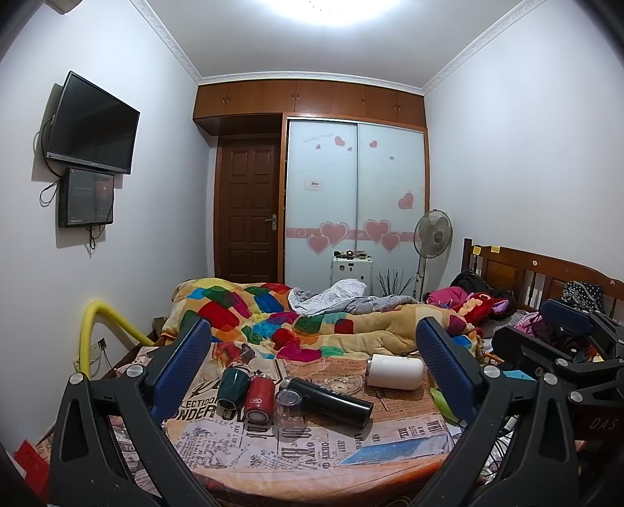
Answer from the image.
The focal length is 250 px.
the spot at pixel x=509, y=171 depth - 113.6 centimeters
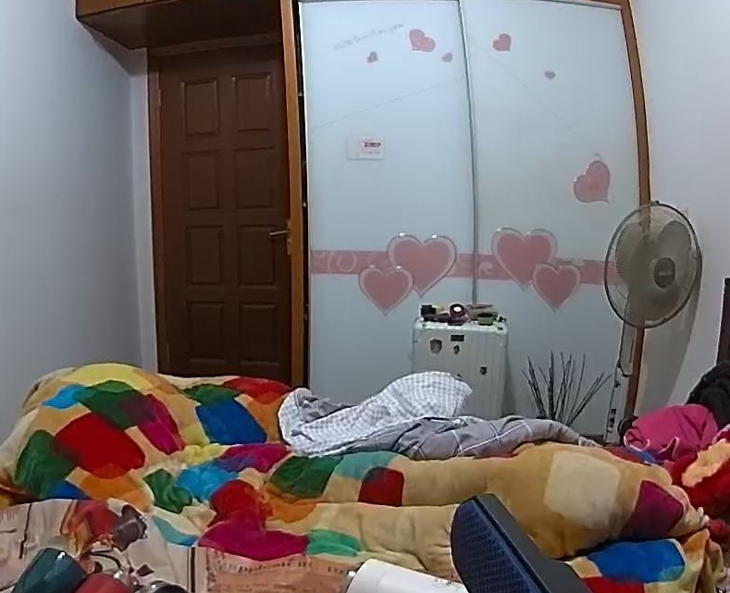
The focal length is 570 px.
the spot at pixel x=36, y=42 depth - 193.1 centimeters
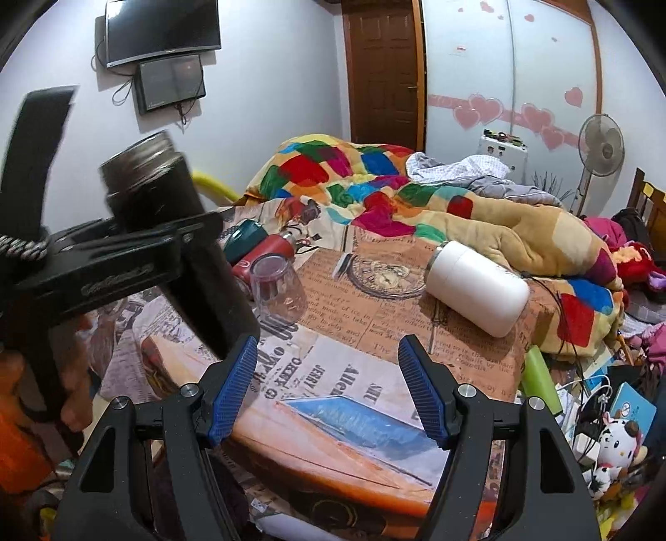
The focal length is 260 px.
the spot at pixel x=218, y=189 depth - 141.6 centimeters
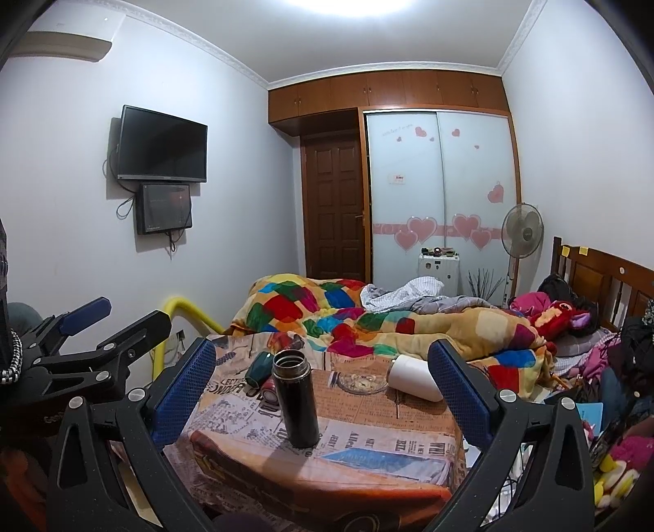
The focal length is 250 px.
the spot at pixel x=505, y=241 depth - 150.0 centimeters
